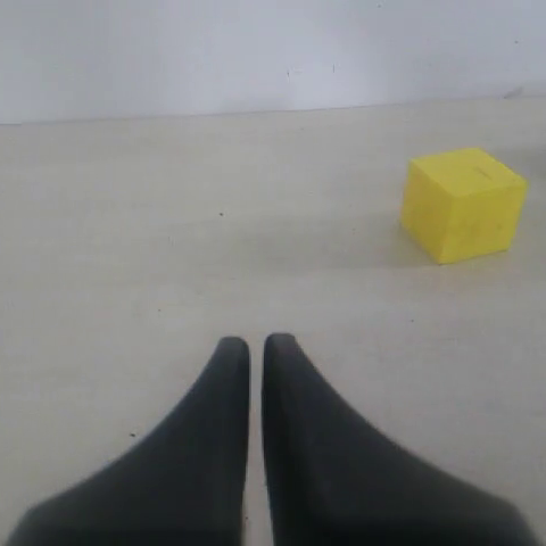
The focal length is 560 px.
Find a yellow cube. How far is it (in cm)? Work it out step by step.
Pixel: (464, 198)
Edges: (401, 216), (524, 193)
Apparent size = √((524 - 401)² + (216 - 193)²) = 125 px
Physical size ≈ 9.1 cm
Distance from the camera = focal length · physical size / apparent size = 560 · 9.1 / 125 = 40.8 cm
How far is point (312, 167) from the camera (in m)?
0.544
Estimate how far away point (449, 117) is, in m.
0.631
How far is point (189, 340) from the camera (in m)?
0.352
